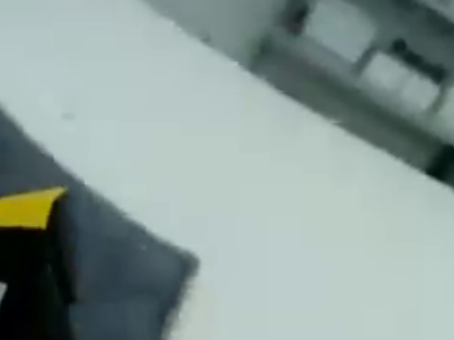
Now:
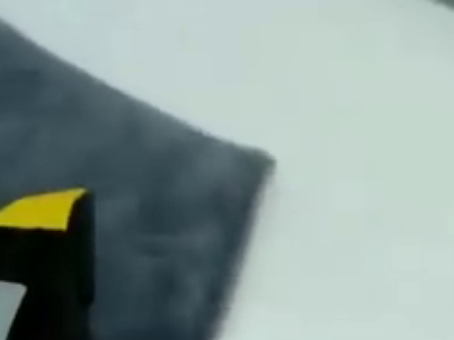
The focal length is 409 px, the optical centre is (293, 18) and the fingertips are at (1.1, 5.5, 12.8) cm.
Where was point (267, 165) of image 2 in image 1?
[193, 265]
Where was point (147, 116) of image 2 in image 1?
[94, 201]
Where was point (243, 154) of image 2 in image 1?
[172, 251]
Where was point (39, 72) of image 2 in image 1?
[7, 139]
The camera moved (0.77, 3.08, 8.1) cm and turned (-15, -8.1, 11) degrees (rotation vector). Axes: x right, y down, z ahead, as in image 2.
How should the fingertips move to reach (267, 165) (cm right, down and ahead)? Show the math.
Same point in image 1: (193, 265)
Lens distortion: too large to triangulate
Depth: about 29.0 cm
Right of the camera: about -2.0 cm
Down from the camera: about 10.9 cm
From the fingertips = (right, down, depth) - fingertips = (-2.0, 10.9, 29.0) - (1.1, 5.5, 12.8) = (-3.1, 5.4, 16.2) cm
If I closed now, would that point be between the fingertips? no
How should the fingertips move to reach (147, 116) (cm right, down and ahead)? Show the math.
Same point in image 1: (94, 201)
Lens distortion: too large to triangulate
Depth: about 29.4 cm
Right of the camera: about -11.3 cm
Down from the camera: about 7.5 cm
From the fingertips = (right, down, depth) - fingertips = (-11.3, 7.5, 29.4) - (1.1, 5.5, 12.8) = (-12.4, 2.0, 16.6) cm
If I closed now, would that point be between the fingertips? no
